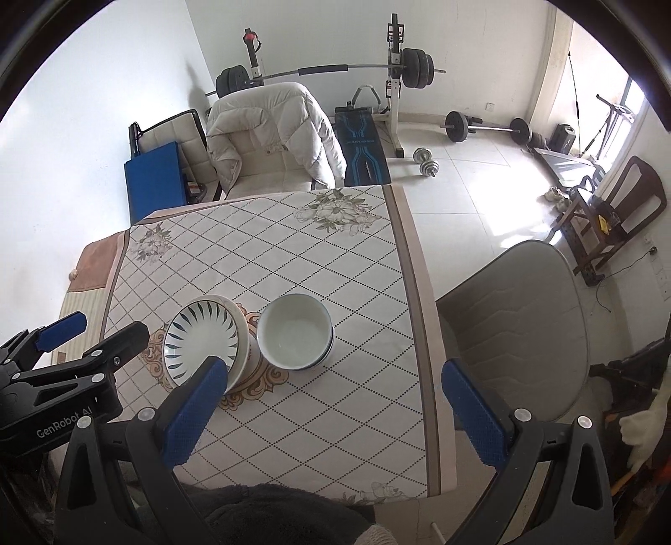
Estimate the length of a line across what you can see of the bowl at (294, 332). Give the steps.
Real size ≈ 11.9 cm
Edge pixels: (258, 343), (331, 320)
Size in the image = √((331 - 258)² + (343 - 320)²) = 77 px
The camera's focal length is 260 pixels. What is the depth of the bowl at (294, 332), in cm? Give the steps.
Depth = focal length × real size / size in the image = 260 × 11.9 / 77 = 40.2 cm
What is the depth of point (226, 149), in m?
0.973
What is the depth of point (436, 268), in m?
1.305
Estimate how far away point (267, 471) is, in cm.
35.3
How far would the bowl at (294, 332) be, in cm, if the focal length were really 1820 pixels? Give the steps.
Depth = focal length × real size / size in the image = 1820 × 11.9 / 77 = 281.3 cm
